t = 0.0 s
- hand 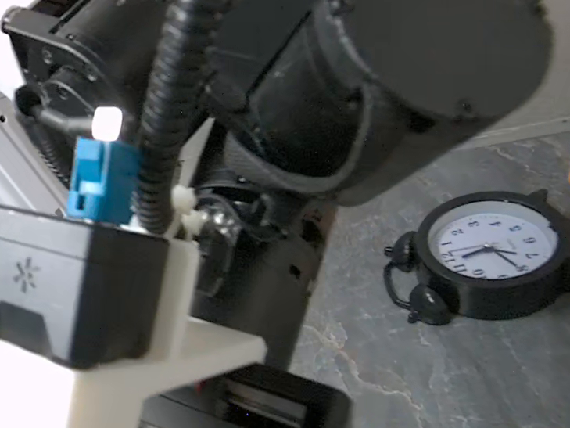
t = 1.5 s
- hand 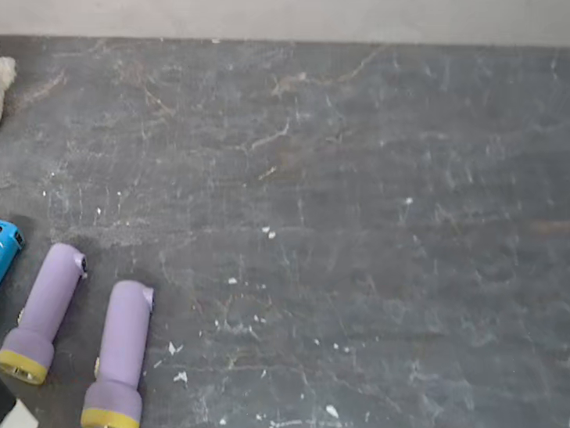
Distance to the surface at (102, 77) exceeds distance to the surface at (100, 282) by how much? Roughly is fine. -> 13 cm, approximately.
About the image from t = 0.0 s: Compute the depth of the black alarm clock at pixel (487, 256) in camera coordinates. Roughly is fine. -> The camera is 54 cm from the black alarm clock at pixel (487, 256).
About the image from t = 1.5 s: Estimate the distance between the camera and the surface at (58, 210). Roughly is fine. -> Its depth is about 51 cm.
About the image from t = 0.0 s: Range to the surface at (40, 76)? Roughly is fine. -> 21 cm from the camera.
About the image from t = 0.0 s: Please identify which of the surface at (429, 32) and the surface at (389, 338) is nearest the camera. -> Looks like the surface at (429, 32).
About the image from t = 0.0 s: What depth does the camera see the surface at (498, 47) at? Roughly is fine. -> Approximately 16 cm.
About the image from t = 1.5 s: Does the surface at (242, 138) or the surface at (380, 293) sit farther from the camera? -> I think the surface at (242, 138).
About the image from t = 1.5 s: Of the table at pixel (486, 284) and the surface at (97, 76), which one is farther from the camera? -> The surface at (97, 76).
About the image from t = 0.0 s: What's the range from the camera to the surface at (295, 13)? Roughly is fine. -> Roughly 15 cm from the viewpoint.
